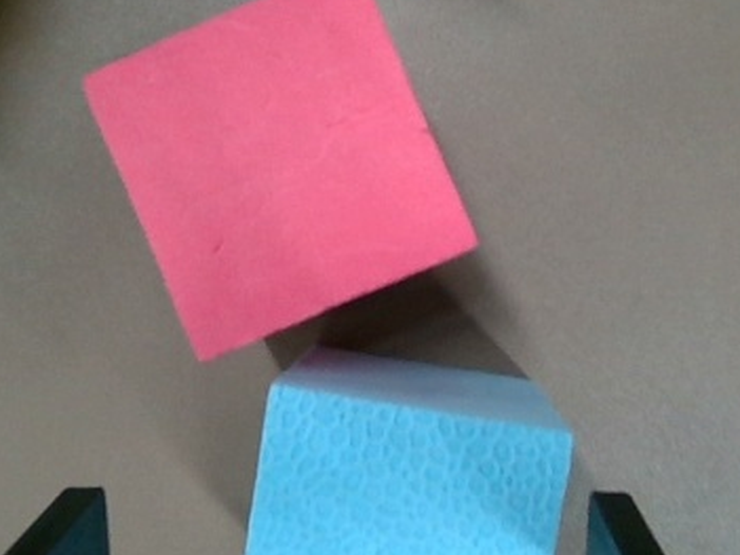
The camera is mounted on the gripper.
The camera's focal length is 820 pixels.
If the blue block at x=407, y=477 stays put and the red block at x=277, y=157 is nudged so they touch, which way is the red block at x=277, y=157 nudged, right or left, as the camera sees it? Right
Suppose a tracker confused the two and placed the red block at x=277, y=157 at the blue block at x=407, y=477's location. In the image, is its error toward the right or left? Right
